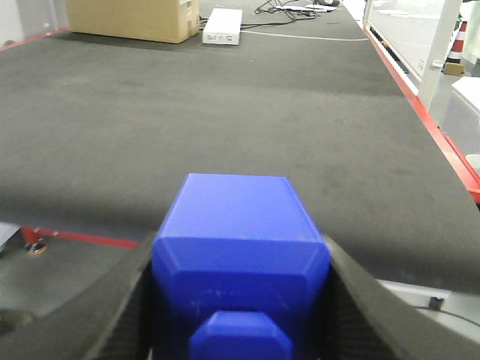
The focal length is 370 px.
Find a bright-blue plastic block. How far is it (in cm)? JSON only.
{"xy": [232, 335], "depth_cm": 8.0}
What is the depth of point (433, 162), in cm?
67.1
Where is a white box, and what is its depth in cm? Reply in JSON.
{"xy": [222, 28], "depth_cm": 146.9}
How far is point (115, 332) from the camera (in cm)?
6.8
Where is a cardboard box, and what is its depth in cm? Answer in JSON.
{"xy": [157, 20], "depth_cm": 136.3}
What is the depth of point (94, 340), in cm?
6.3
